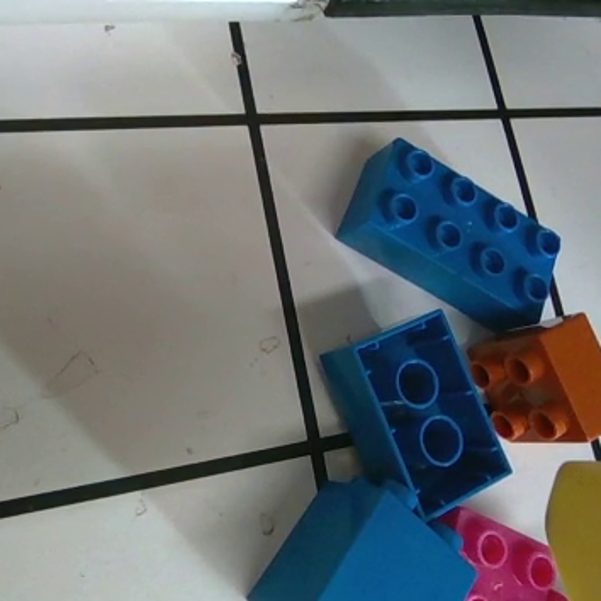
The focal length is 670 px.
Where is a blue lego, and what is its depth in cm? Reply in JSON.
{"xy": [418, 216], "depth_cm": 19.7}
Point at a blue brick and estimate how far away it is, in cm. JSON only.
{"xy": [362, 581], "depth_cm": 15.2}
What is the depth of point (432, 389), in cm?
18.0
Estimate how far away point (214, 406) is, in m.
0.184
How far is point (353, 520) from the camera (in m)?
0.160
